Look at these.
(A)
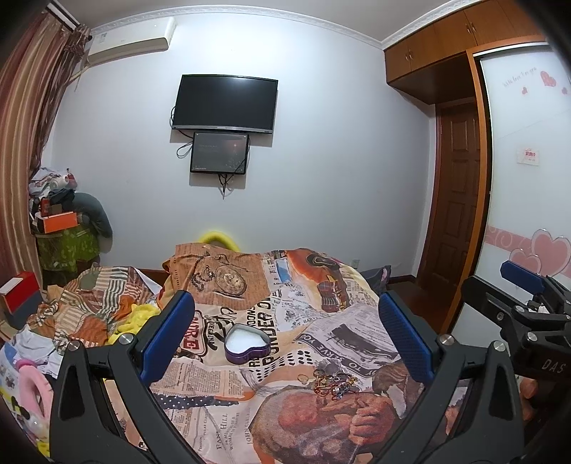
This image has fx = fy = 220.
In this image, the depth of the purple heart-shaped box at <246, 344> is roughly 0.42 m.
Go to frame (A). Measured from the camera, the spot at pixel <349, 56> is 1.47 m away.
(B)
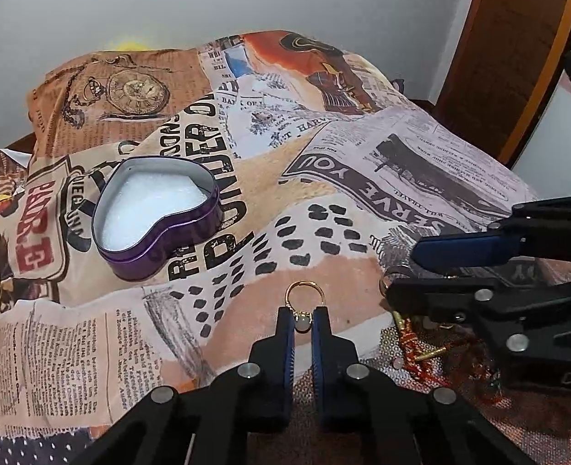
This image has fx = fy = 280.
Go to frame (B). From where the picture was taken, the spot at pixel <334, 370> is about 0.08 m away.
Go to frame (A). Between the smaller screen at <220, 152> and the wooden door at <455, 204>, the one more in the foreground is the smaller screen.
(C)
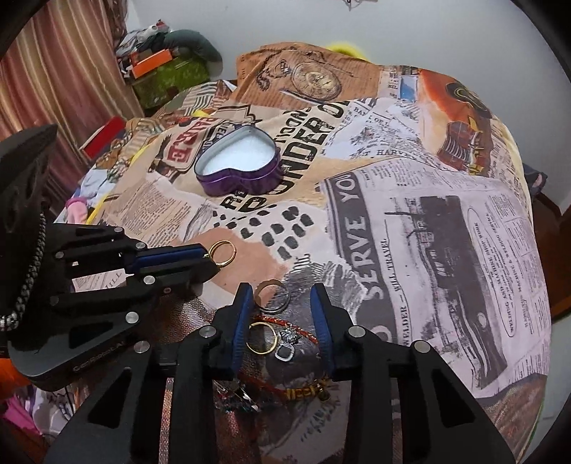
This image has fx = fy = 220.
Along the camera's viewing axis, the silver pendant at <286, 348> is 0.11 m out.
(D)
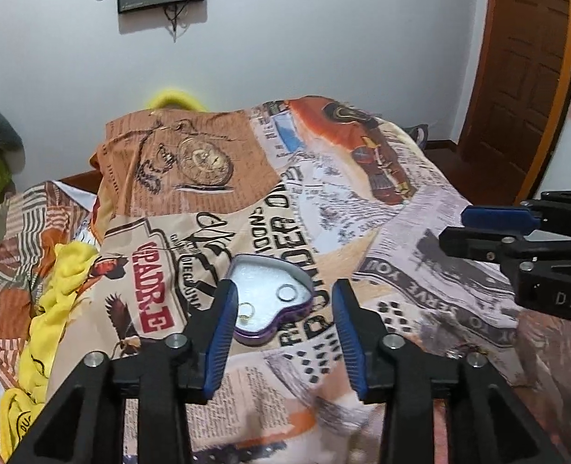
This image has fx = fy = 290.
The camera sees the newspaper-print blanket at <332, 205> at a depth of 0.43 m.
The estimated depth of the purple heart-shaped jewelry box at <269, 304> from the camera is 0.29 m.
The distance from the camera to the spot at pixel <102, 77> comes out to 0.97 m.
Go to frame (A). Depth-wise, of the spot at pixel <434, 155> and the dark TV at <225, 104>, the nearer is the dark TV at <225, 104>.
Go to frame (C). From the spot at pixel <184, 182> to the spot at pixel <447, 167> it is 0.35 m.
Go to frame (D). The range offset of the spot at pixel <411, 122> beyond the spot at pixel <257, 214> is 1.35 m.
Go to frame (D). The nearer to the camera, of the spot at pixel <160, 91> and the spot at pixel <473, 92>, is the spot at pixel <160, 91>.
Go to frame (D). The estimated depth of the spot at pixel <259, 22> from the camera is 1.06 m.
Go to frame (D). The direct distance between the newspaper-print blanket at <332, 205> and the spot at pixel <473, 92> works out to 2.03 m.
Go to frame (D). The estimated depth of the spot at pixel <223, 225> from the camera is 0.45 m.
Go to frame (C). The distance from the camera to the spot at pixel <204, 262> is 0.14 m.
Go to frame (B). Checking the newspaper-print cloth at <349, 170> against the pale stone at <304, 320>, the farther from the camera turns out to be the newspaper-print cloth.
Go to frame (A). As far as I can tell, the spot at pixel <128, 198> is 1.33 m from the camera.
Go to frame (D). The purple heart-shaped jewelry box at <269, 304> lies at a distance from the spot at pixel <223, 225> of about 0.20 m.
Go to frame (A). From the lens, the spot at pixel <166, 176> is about 1.38 m away.
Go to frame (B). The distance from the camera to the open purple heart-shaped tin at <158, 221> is 0.17 m.
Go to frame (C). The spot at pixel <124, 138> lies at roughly 0.74 m from the camera.
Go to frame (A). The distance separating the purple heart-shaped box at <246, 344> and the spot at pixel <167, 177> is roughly 1.39 m.
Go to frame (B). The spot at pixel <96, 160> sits 0.35 m from the camera.
